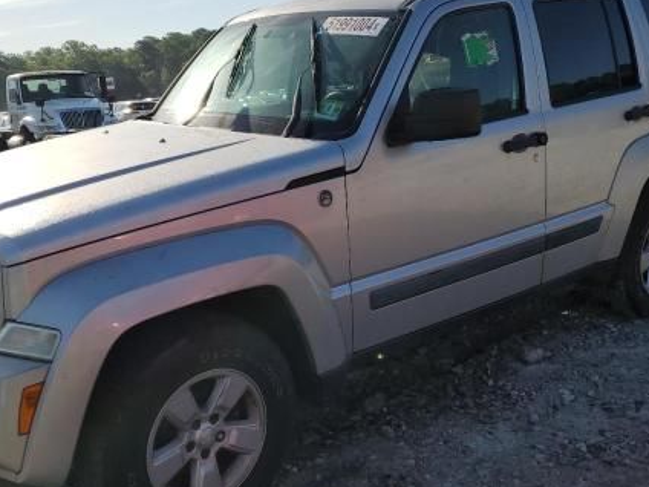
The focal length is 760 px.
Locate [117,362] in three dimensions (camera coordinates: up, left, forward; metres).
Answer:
(-0.41, 0.73, 2.65)

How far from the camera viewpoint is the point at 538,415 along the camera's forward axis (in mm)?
3758

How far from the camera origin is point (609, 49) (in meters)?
4.32

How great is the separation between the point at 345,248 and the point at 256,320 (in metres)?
0.47

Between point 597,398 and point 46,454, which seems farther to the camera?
point 597,398

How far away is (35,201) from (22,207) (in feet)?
0.19

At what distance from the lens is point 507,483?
320 centimetres

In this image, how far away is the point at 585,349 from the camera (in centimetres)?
447

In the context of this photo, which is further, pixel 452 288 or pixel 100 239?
pixel 452 288

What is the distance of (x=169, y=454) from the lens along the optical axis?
2756 mm

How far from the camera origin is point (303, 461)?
3.44 metres

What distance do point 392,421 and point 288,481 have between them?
704 millimetres

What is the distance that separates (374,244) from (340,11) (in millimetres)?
1250

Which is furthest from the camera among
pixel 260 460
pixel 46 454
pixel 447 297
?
pixel 447 297

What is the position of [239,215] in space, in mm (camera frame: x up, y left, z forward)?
(107, 319, 2844)

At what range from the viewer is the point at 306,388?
323 cm

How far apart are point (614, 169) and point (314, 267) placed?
2.18m

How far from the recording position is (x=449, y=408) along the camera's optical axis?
3.88 m

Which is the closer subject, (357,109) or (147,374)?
(147,374)

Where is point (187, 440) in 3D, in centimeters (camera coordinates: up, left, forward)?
(-73, 51, 280)

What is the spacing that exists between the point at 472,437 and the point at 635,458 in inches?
28.0

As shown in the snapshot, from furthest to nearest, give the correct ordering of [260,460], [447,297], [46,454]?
[447,297] → [260,460] → [46,454]

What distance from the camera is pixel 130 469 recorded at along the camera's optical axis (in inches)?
104
